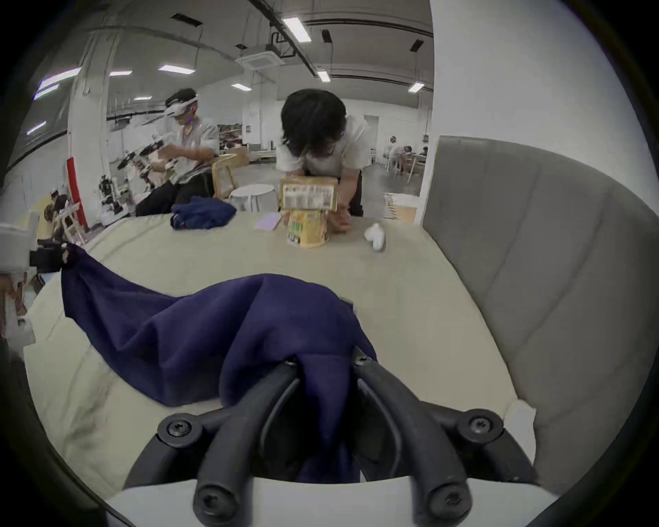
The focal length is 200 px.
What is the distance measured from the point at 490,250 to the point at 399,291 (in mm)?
233

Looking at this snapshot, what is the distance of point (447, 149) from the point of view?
50.5cm

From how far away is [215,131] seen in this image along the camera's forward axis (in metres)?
1.02

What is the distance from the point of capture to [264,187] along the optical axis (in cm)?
125.5

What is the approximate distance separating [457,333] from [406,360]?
136mm

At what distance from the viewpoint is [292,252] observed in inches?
20.86

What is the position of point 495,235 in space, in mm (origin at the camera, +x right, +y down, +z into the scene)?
(359, -62, 321)

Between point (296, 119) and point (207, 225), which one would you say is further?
point (207, 225)

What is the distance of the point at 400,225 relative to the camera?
738 mm

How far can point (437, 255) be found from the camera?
55.4cm

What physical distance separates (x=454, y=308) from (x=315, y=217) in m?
0.43

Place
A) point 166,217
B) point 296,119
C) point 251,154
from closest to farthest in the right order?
point 296,119
point 166,217
point 251,154

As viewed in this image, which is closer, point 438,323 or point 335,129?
point 438,323

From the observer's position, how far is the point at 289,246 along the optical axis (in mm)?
555

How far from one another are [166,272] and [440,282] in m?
0.73

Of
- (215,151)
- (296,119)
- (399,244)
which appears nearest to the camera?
(296,119)

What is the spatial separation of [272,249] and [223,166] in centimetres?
105.2

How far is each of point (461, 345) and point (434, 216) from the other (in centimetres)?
48.7

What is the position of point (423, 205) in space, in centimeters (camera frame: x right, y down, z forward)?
(56.7, -35.7, 106.3)

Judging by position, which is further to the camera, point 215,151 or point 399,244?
point 215,151

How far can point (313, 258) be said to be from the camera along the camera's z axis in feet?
1.68

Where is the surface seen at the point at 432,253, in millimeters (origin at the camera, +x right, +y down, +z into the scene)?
(327, -35, 569)

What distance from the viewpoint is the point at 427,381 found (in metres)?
0.24
